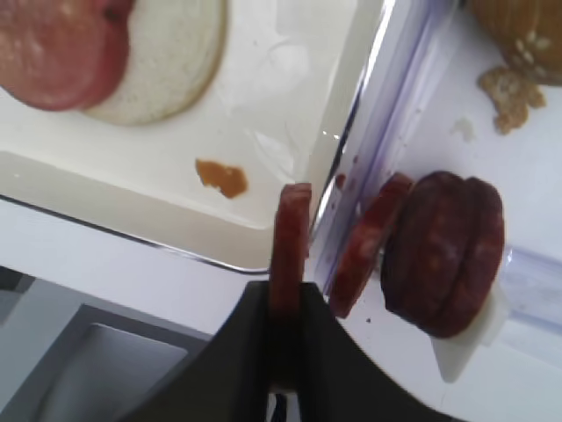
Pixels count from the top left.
Tell me the distance between the camera and the counter at 544,158. (Unit: cm)
~18 centimeters.
Depth estimate for the surface at 544,24, please. (Unit: cm)
~10 centimeters.
Where along the depth axis is the surface at 169,67, counting from the camera? (Unit: cm)
~17 centimeters.
